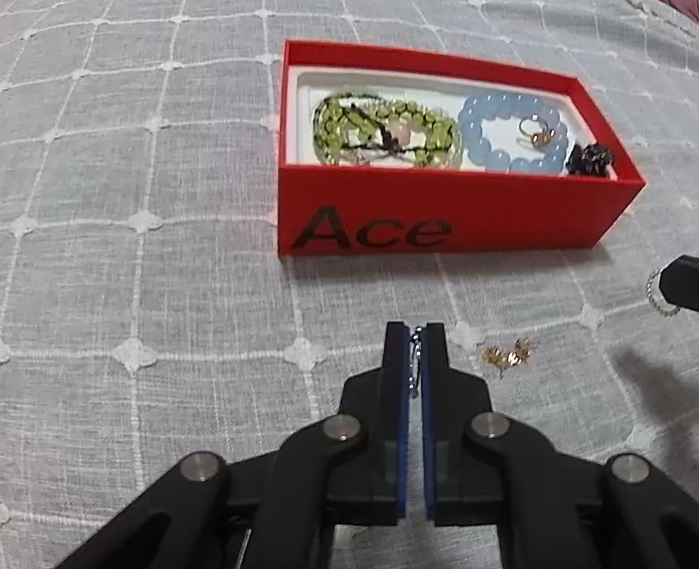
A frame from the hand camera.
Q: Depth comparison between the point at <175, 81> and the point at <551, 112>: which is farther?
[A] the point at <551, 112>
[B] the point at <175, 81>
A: B
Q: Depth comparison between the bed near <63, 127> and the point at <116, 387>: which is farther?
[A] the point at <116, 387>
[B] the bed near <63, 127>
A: B
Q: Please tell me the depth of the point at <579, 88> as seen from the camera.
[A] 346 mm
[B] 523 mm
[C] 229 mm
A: C
